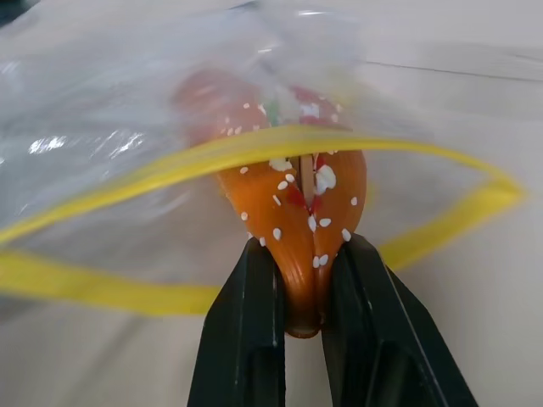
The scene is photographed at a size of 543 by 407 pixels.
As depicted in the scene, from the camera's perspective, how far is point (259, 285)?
65 millimetres

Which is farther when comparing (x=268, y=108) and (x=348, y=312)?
(x=268, y=108)

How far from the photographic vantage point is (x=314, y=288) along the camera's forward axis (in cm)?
7.0

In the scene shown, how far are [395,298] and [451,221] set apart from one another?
2.23 inches

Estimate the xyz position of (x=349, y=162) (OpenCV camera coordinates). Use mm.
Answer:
(21, -11, 84)

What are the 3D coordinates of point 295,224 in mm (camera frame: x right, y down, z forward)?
(6, 4, 74)

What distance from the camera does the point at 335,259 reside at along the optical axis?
0.238 ft

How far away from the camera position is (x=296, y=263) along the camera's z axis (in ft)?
0.230

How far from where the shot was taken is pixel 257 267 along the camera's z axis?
2.71 inches

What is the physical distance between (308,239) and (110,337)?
0.094 m

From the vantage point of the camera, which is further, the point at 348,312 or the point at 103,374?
the point at 103,374

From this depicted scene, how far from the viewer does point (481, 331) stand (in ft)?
0.327

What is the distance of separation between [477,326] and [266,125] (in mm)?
88

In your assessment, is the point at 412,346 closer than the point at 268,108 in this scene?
Yes

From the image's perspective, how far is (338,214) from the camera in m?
0.076

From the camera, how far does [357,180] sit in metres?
0.082

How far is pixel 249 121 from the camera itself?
100mm

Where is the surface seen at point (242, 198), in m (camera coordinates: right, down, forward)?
(-0.006, -0.001, 0.080)

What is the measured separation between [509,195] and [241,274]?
0.102 meters

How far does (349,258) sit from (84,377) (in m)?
0.113

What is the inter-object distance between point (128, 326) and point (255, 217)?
0.076 meters
